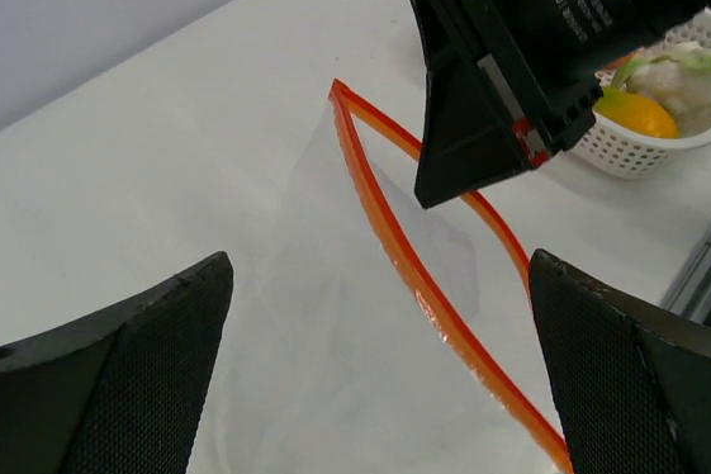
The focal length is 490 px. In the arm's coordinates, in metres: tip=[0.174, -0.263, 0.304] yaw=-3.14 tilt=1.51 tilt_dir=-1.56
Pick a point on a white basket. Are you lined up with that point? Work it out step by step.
White basket: at (629, 155)
Spot straight below the gripper: (393, 434)
Offset right in the image ≈ 0.238 m
Offset up in the image ≈ 0.243 m
Image right, in the arm's axes = (cos(yaw), sin(yaw)) = (cos(-3.14), sin(-3.14)) = (-1.000, -0.002)
Image up, in the arm's axes = (-sin(yaw), cos(yaw)) = (0.002, -1.000)
Move = offset right × image right + offset up × image up = 0.238 × (-1.000, -0.002) + 0.243 × (0.002, -1.000) = (-0.238, -0.243) m
New position = tip + move = (0.174, -0.263) + (-0.238, -0.243) = (-0.064, -0.506) m
Distance to move = √((-0.238)² + (-0.243)²) = 0.340 m
Lined up (within 0.02 m)? 0.340 ≥ 0.02, so no
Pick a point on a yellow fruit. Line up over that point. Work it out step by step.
Yellow fruit: at (631, 110)
Spot straight below the gripper: (393, 434)
Offset right in the image ≈ 0.244 m
Offset up in the image ≈ 0.283 m
Image right, in the arm's axes = (cos(yaw), sin(yaw)) = (cos(-3.14), sin(-3.14)) = (-1.000, -0.002)
Image up, in the arm's axes = (-sin(yaw), cos(yaw)) = (0.002, -1.000)
Move = offset right × image right + offset up × image up = 0.244 × (-1.000, -0.002) + 0.283 × (0.002, -1.000) = (-0.243, -0.283) m
New position = tip + move = (0.174, -0.263) + (-0.243, -0.283) = (-0.069, -0.546) m
Distance to move = √((-0.243)² + (-0.283)²) = 0.373 m
Lined up already (within 0.02 m)? 0.373 ≥ 0.02, so no
